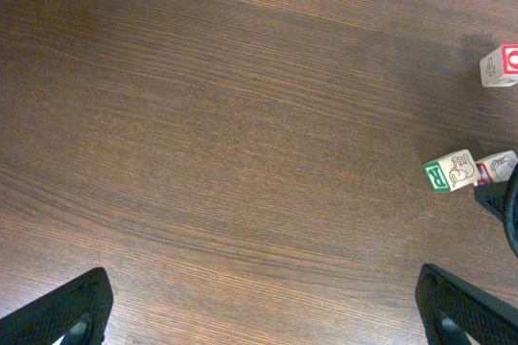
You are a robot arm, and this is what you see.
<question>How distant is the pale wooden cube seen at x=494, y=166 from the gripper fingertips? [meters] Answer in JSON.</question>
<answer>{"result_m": 0.288}</answer>
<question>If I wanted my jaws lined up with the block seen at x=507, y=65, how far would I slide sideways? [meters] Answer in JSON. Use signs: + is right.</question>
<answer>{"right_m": 0.230}</answer>
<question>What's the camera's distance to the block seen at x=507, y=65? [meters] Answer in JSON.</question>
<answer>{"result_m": 0.293}</answer>
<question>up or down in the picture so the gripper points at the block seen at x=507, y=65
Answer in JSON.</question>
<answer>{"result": "up"}</answer>
